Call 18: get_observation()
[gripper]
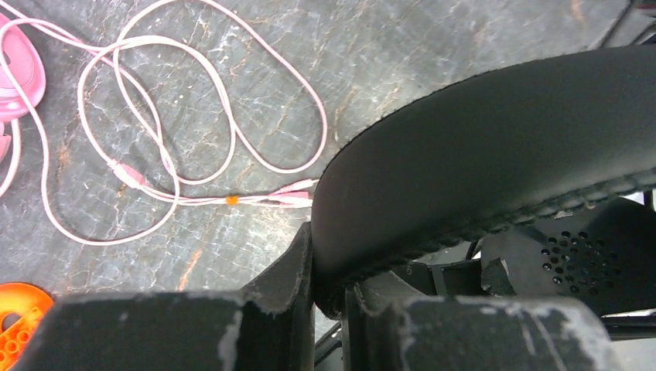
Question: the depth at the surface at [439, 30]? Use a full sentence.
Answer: Along the camera's viewing axis, the surface at [439, 30] is 34.9 centimeters out.

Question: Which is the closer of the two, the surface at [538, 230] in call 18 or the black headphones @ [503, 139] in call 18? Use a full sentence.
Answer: Checking the surface at [538, 230] in call 18 against the black headphones @ [503, 139] in call 18, the one with less depth is the black headphones @ [503, 139] in call 18.

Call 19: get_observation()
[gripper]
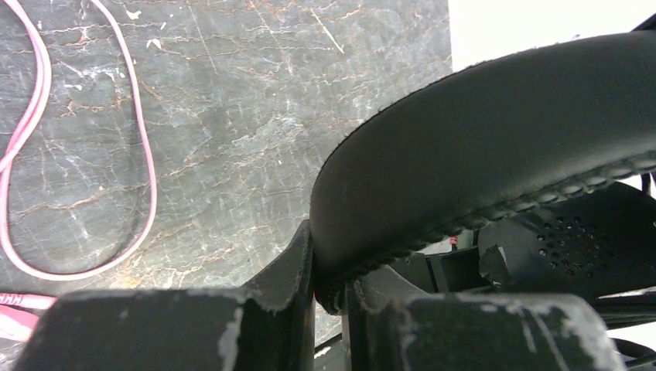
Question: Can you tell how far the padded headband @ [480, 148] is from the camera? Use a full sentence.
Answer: From the viewpoint of this photo, the padded headband @ [480, 148] is 6.7 centimeters away.

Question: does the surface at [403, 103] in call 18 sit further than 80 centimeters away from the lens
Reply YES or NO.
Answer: NO

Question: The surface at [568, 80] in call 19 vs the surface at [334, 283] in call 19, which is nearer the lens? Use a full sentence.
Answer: Between the surface at [568, 80] in call 19 and the surface at [334, 283] in call 19, the one that comes first in depth is the surface at [568, 80] in call 19.

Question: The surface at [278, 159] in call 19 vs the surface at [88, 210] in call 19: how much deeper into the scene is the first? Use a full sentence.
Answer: Along the viewing axis, the surface at [278, 159] in call 19 lies beyond the surface at [88, 210] in call 19 by 12.5 centimeters.

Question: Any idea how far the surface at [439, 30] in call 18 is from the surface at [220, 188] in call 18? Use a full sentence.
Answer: The distance of the surface at [439, 30] in call 18 from the surface at [220, 188] in call 18 is about 28.3 centimeters.

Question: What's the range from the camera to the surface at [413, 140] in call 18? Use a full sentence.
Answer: The surface at [413, 140] in call 18 appears at a camera distance of 7.4 centimeters.

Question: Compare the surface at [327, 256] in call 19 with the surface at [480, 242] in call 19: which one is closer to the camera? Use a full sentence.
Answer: Comparing how far the surface at [327, 256] in call 19 and the surface at [480, 242] in call 19 are from the camera, the nearer is the surface at [327, 256] in call 19.

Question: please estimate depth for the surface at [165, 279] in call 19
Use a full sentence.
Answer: From where the picture was taken, the surface at [165, 279] in call 19 is about 28.2 centimeters away.

